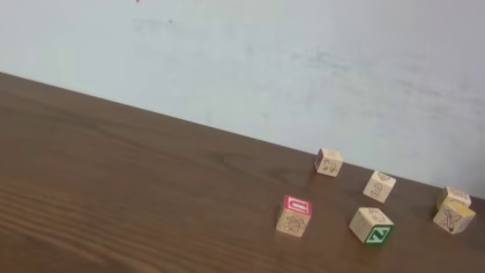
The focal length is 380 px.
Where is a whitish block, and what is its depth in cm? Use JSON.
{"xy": [296, 213], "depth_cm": 40.5}
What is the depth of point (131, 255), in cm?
34.5
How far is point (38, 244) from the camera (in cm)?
33.4
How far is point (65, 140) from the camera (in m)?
0.498
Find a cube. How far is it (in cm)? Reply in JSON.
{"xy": [370, 226], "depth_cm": 42.0}
